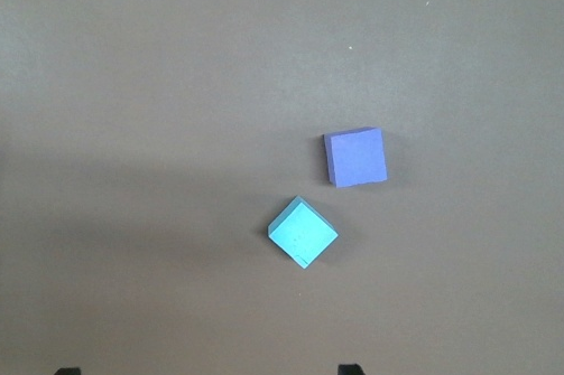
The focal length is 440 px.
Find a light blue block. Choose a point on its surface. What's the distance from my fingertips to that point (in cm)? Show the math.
Where the fingertips would meet: at (211, 371), depth ≈ 16.4 cm
Light blue block: at (303, 232), depth ≈ 52.4 cm
Forward = object depth - fingertip depth = 52.4 - 16.4 = 36.0 cm
Right of the fingertips ≈ 8.7 cm
Down from the fingertips ≈ -3.7 cm
Straight-line distance = sqrt(forward^2 + right^2 + down^2) = sqrt(36.0^2 + 8.7^2 + (-3.7)^2) = 37.2 cm
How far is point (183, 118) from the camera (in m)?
0.56
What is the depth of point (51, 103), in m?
0.57
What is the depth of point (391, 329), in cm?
59.8
